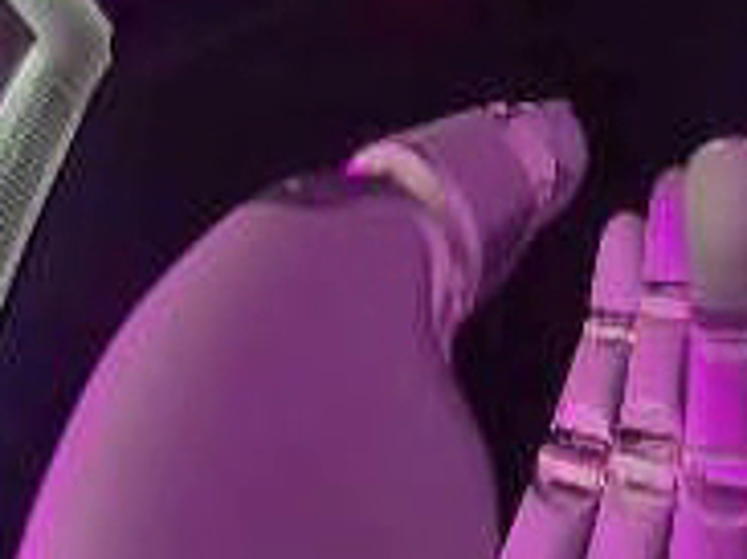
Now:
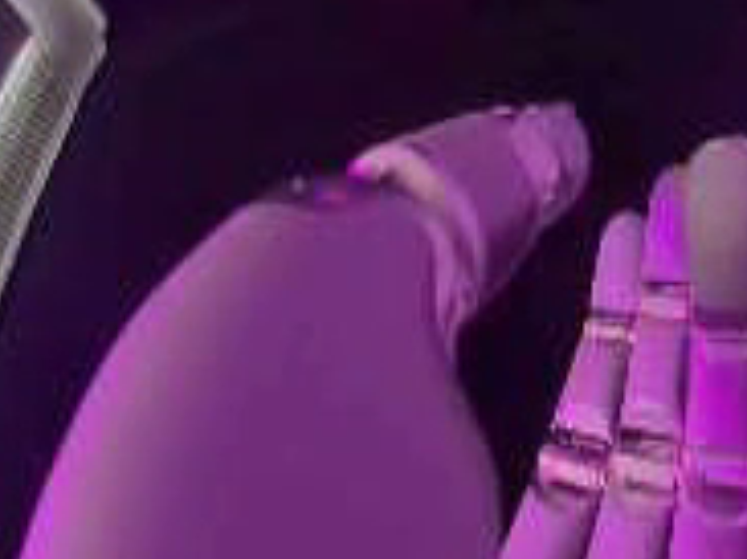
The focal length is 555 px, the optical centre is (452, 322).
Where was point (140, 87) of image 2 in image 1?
[145, 95]
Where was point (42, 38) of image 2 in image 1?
[47, 45]
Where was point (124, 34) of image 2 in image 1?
[130, 41]
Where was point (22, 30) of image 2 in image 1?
[27, 36]
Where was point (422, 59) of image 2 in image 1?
[428, 68]
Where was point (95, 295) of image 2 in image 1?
[96, 303]
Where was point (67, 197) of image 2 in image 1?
[70, 204]
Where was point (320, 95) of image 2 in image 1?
[324, 104]
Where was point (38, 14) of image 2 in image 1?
[43, 20]
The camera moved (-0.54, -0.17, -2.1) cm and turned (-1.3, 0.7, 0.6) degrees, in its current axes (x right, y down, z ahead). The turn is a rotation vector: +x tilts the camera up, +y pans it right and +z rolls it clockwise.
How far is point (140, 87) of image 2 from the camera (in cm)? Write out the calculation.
Same point in image 1: (145, 95)
Lens distortion: too large to triangulate
Estimated depth ≈ 132.0 cm
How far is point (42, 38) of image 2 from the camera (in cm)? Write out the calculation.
Same point in image 1: (47, 45)
Lens distortion: too large to triangulate
Estimated depth ≈ 138.3 cm
